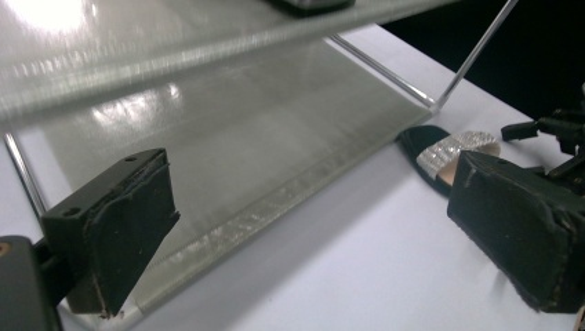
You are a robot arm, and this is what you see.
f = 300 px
**The sandal at column 451, row 148 — depth? Answer in a sentence.**
The depth at the sandal at column 451, row 148 is 33.4cm.

**distance from camera to the point at column 203, row 233? Answer in a sentence.**
The camera is separated from the point at column 203, row 233 by 25.9cm.

**Okay, how far behind the point at column 533, row 208 does the point at column 286, row 302 sit? Answer in a sentence.**
How much farther the point at column 286, row 302 is than the point at column 533, row 208 from the camera: 17.4cm.

**depth of the point at column 351, row 264
Answer in a sentence.**
The depth of the point at column 351, row 264 is 26.9cm.

**Which of the point at column 333, row 15 and the point at column 119, row 80 is at the greater distance from the camera? Answer in a sentence.**
Comparing the point at column 333, row 15 with the point at column 119, row 80, the object at greater depth is the point at column 333, row 15.

